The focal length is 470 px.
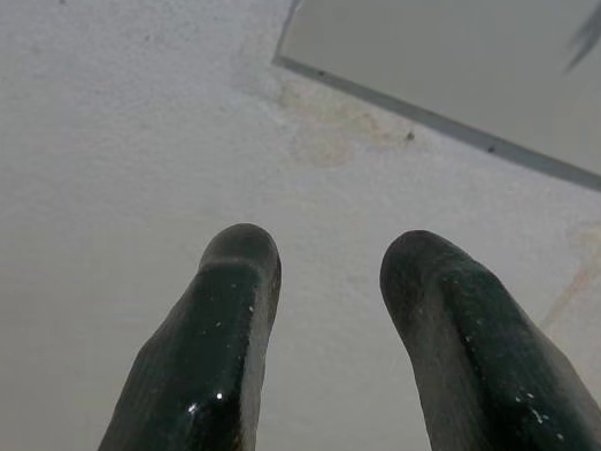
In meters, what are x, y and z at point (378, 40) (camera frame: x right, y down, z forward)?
(0.041, -0.097, 0.242)

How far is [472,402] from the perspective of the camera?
62 mm

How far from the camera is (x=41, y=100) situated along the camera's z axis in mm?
250

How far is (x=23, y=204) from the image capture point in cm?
28.3

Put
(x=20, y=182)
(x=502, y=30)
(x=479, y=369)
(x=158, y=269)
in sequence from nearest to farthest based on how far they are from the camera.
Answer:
(x=479, y=369) → (x=502, y=30) → (x=20, y=182) → (x=158, y=269)

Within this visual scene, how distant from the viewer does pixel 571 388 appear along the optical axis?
6.0 centimetres

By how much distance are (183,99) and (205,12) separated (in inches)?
1.88

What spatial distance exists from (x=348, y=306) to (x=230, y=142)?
149 mm

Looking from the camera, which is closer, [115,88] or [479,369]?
[479,369]

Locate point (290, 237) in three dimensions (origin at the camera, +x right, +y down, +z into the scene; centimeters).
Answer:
(-0.7, 0.8, 30.7)

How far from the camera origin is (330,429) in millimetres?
414

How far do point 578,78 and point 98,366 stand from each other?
0.377 m

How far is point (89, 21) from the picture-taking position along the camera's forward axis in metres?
0.229

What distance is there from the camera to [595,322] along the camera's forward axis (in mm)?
369

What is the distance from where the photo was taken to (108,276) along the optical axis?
31.6 centimetres

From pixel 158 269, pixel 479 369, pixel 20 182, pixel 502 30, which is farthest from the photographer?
pixel 158 269

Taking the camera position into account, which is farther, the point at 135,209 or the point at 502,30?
the point at 135,209

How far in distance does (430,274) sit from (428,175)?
215mm

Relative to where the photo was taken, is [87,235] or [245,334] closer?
[245,334]

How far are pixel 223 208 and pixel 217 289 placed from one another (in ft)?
0.741

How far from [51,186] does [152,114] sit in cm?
8.0

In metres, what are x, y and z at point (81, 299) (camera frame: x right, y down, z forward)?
(-0.152, 0.051, 0.325)

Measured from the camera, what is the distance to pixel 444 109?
26.4 centimetres
